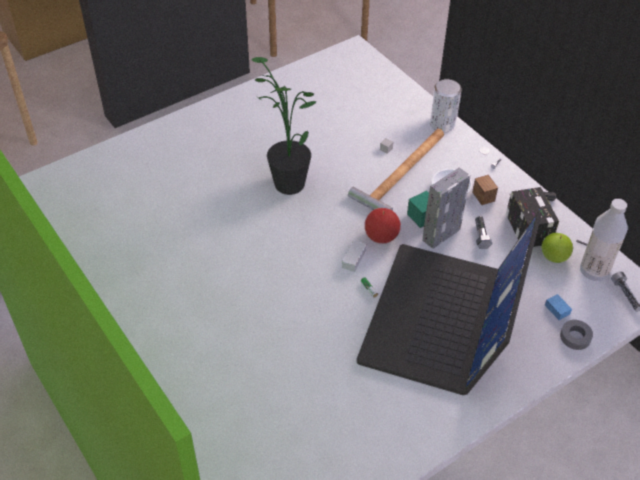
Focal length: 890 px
If I'm looking through this camera, how far away is the bolt near [625, 288]?
A) 1.22 m
B) 2.93 m
C) 4.53 m
D) 1.89 m
D
how long is the can actually, not in the image
A) 0.12 m
B) 0.19 m
A
What would you say the width of the can is?
A) 0.09 m
B) 0.06 m
B
Checking: how far is the can near [445, 105] from the box near [354, 256]?
A) 0.24 m
B) 0.49 m
C) 0.70 m
D) 0.35 m
B
